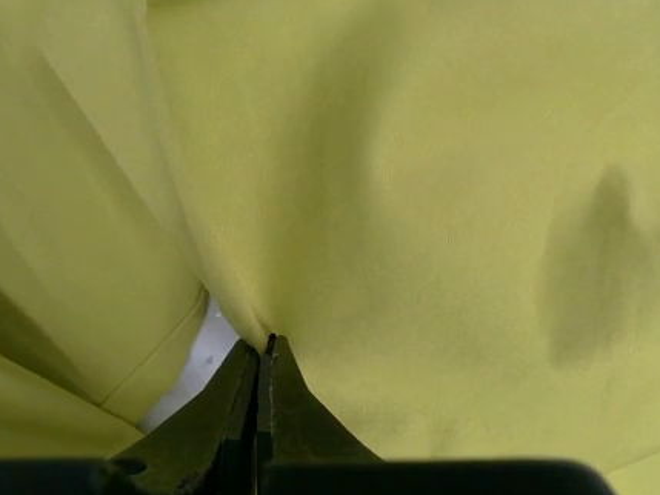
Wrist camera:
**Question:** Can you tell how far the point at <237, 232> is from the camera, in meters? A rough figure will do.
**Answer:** 0.18 m

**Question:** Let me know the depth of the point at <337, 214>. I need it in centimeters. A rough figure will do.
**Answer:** 19 cm

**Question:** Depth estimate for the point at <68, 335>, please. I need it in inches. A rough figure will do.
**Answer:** 8 in

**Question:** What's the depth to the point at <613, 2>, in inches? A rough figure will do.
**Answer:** 8 in

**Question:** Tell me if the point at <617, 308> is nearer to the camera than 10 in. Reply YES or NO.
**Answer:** YES

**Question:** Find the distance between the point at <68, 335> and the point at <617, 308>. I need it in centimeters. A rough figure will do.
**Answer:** 18 cm

